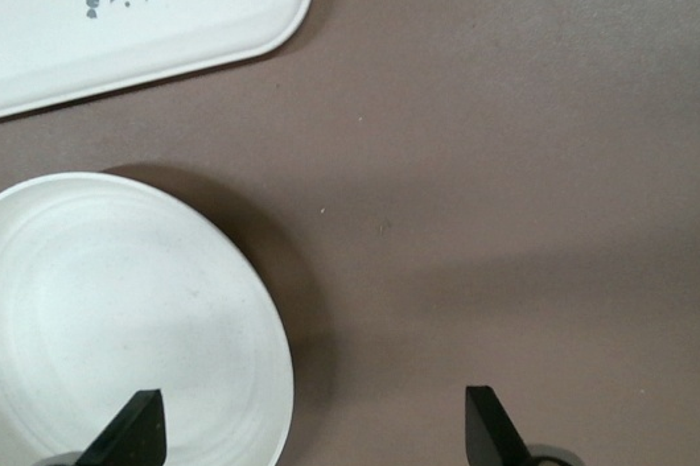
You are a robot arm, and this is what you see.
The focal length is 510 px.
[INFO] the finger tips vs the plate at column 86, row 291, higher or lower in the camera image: Lower.
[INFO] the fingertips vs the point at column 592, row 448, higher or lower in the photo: Higher.
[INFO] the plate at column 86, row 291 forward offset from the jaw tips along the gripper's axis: 4.4 in.
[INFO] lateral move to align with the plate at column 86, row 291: 5.1 in to the left.
